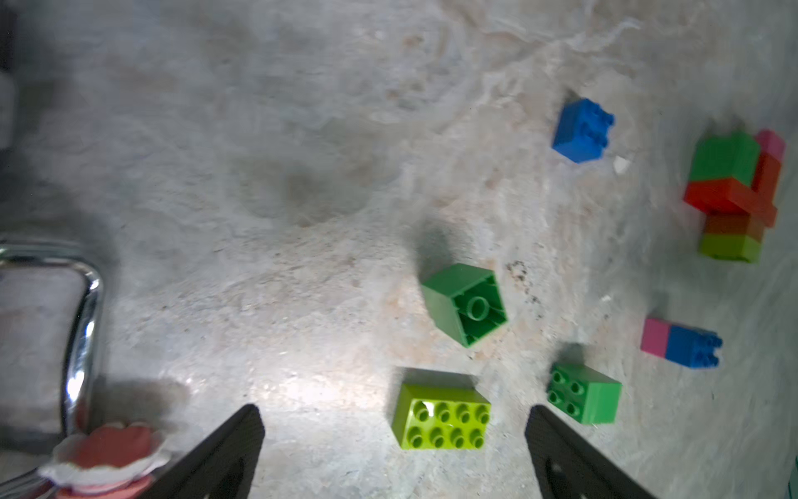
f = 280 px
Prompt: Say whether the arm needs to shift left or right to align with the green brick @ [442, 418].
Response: right

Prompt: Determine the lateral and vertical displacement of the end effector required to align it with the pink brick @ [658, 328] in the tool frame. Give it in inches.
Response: right: 10 in, then down: 4 in

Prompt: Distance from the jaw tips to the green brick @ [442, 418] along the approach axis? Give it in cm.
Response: approx. 6 cm

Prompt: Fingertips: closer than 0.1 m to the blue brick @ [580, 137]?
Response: nope

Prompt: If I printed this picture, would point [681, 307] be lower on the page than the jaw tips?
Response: nope

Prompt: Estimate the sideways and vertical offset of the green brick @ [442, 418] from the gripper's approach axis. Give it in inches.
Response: right: 1 in, then down: 3 in

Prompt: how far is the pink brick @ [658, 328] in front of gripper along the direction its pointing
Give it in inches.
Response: approx. 6 in

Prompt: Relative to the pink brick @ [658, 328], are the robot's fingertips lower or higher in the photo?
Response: lower

